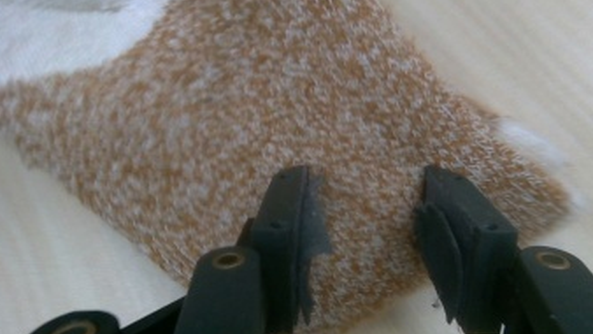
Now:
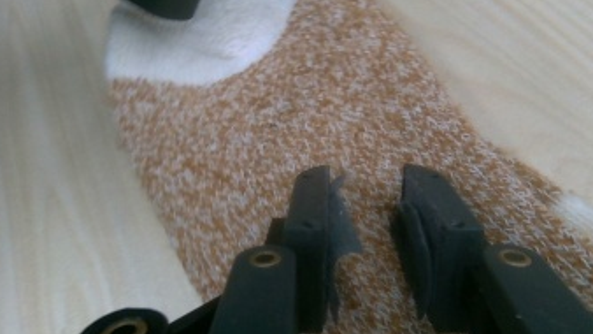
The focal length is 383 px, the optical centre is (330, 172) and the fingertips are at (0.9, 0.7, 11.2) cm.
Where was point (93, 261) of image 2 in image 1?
[16, 236]
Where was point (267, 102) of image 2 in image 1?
[193, 74]
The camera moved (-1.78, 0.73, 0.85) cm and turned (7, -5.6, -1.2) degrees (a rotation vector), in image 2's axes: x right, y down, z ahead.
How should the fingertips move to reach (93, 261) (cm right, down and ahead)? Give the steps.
Same point in image 1: (16, 236)
Lens distortion: small
With the camera's turn undone = (16, 236) rotated by (-7, 5.6, 1.2) degrees = (65, 273)
Parallax in x = 65 - 93 = -28 px
Pixels from centre = 65 - 330 = -265 px
Depth = (focal length · move right - pixels from centre · move ahead) / parallax = (383 · (-1.78) - (-265) · 0.85) / (-28) = (-681.74 - (-225.25)) / (-28) = -456.49 / (-28) = 16.3 cm
Right of the camera = (x - centre x) · depth / focal length = (93 - 330) · 16.3 / 383 = -10.1 cm
Down from the camera = (y - centre y) · depth / focal length = (261 - 172) · 16.3 / 383 = 3.8 cm
Offset = (right, down, depth) - fingertips = (-10.1, 3.8, 16.3) - (0.9, 0.7, 11.2) = (-11.0, 3.1, 5.1) cm
Would the fingertips close on that exact spot? no
